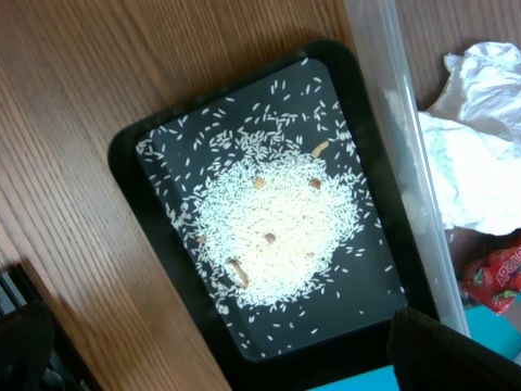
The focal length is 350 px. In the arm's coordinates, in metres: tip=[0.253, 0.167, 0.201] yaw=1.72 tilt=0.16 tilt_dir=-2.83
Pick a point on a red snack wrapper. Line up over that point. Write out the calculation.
Red snack wrapper: at (497, 276)
Spot straight below the gripper: (231, 160)
Error right in the image ≈ 0.216 m
Error up in the image ≈ -0.082 m
Image right, in the arm's axes = (cos(yaw), sin(yaw)) = (cos(1.72), sin(1.72)) = (-0.149, 0.989)
Image up, in the arm's axes = (-sin(yaw), cos(yaw)) = (-0.989, -0.149)
Move = error right × image right + error up × image up = 0.216 × (-0.149, 0.989) + (-0.082) × (-0.989, -0.149) = (0.049, 0.226) m
Goal = tip + move = (0.253, 0.167) + (0.049, 0.226) = (0.302, 0.393) m
Distance to move = √(0.049² + 0.226²) = 0.231 m
Lined up before the move (within 0.02 m)? 0.231 ≥ 0.02, so no
